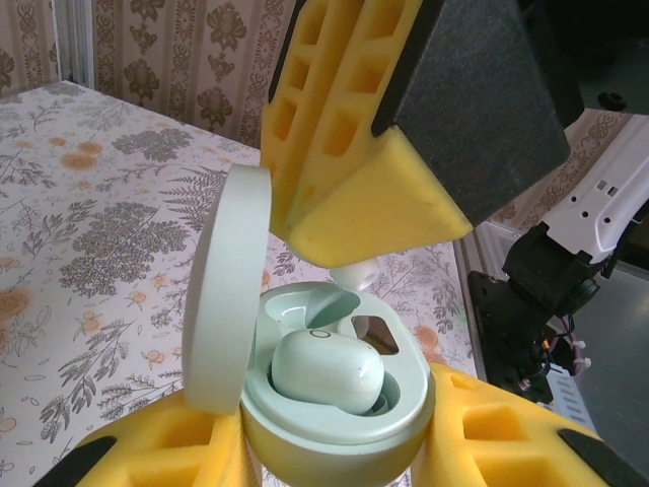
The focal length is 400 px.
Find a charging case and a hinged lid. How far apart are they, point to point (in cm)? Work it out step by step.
Charging case: at (316, 445), depth ≈ 6.3 cm
Hinged lid: at (221, 303), depth ≈ 5.7 cm
Difference in the image plane ≈ 2.8 cm
Depth difference = 6.3 − 5.7 = 0.6 cm
Distance = √(difference in the image plane² + depth difference²) = √(2.8² + 0.6²) = 2.9 cm
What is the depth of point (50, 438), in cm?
25.9
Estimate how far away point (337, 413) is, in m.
0.067
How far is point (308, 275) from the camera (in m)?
0.467
